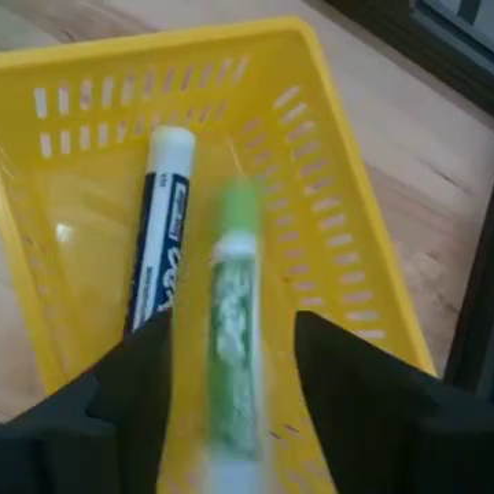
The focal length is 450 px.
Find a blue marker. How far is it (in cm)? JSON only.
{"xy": [172, 142], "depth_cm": 16.8}
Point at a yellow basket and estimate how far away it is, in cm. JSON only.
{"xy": [66, 103], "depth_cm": 14.1}
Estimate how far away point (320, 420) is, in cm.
9.2
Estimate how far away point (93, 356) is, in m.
0.168
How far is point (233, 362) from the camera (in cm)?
15.0
